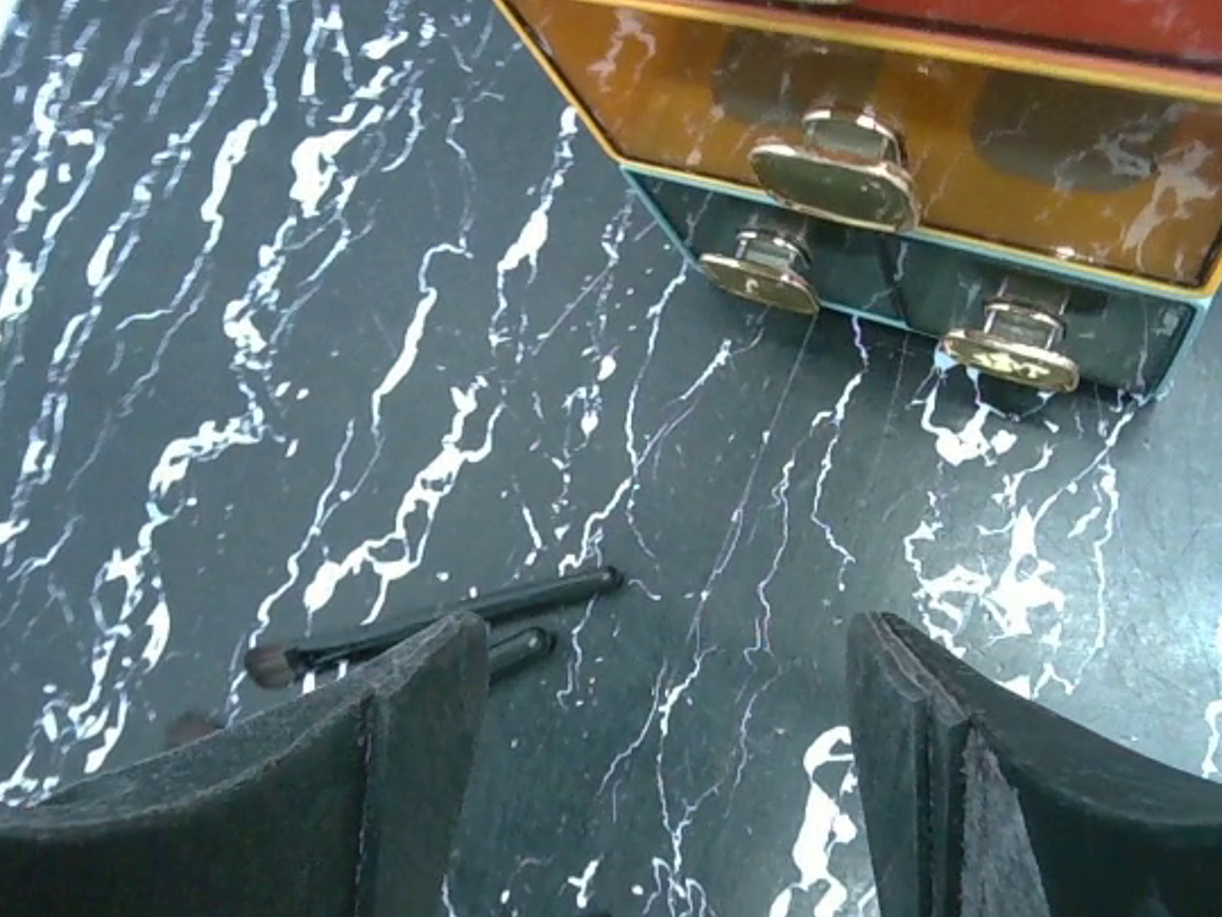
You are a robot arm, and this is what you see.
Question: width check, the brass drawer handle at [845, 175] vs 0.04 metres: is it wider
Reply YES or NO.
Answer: NO

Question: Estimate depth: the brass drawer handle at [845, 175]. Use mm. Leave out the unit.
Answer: 186

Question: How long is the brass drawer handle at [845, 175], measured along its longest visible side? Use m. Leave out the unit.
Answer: 0.034

